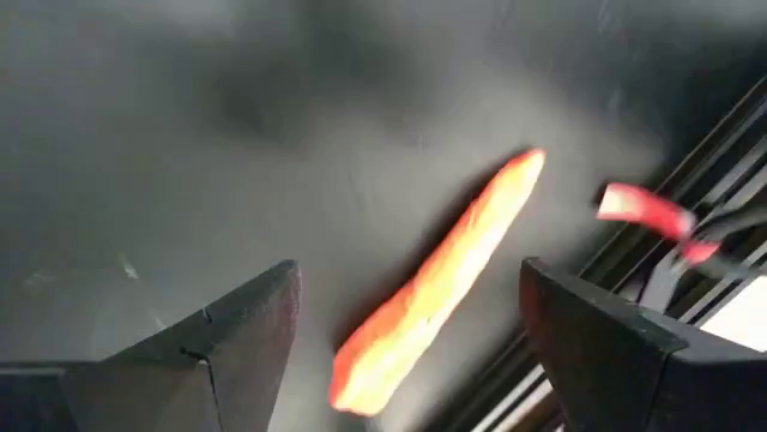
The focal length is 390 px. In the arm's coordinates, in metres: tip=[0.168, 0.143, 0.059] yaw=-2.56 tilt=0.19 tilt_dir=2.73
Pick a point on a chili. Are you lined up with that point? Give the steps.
Chili: pixel (438, 282)
Where the gripper would land: (388, 177)
Error right in the image ≈ 0.020 m
Error up in the image ≈ -0.042 m
Image right, in the arm's axes = (cos(yaw), sin(yaw)) = (cos(-2.56), sin(-2.56)) = (-0.836, -0.549)
Image up, in the arm's axes = (-sin(yaw), cos(yaw)) = (0.549, -0.836)
Move = error right × image right + error up × image up = 0.020 × (-0.836, -0.549) + (-0.042) × (0.549, -0.836) = (-0.040, 0.024) m
Target = tip + move = (0.168, 0.143) + (-0.040, 0.024) = (0.128, 0.167) m
Distance to move = √((-0.040)² + 0.024²) = 0.047 m
Lined up (within 0.02 m)? 0.047 ≥ 0.02, so no
